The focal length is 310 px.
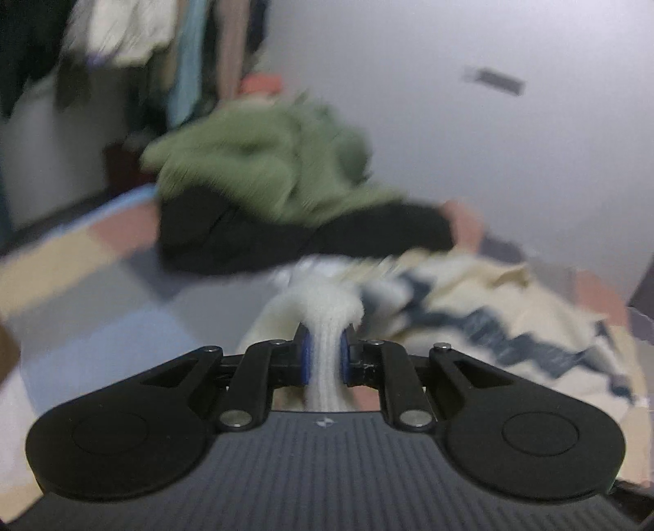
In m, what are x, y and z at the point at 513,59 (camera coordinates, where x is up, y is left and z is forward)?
(1.078, -1.012, 1.149)

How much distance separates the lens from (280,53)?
177.7cm

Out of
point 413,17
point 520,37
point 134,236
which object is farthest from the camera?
point 413,17

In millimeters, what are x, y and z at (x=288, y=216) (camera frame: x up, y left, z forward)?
(81, 73, 571)

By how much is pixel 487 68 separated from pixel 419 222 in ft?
4.34

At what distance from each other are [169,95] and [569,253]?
2.39 metres

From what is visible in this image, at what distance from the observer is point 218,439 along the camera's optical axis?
0.05 metres

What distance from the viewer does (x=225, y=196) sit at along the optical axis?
20.67 inches

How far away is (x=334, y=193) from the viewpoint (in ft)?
2.01

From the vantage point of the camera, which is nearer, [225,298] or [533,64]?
[225,298]

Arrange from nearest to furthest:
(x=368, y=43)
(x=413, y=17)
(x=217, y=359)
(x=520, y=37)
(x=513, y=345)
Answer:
(x=217, y=359), (x=513, y=345), (x=520, y=37), (x=413, y=17), (x=368, y=43)

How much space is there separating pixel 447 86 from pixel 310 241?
1.45 m

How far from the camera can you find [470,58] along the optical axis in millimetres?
1270

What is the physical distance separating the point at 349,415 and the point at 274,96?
2.12 metres

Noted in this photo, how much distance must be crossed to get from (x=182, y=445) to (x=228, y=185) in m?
0.54

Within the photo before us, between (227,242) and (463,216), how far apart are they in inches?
24.38

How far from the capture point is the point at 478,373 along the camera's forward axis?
81 millimetres

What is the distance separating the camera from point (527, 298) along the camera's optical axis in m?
0.53

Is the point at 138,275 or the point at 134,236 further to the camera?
the point at 134,236

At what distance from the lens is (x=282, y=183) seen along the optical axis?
1.868ft

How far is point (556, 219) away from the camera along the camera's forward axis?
1.40 metres

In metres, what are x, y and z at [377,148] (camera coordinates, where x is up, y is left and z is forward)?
(0.698, -0.321, 1.805)
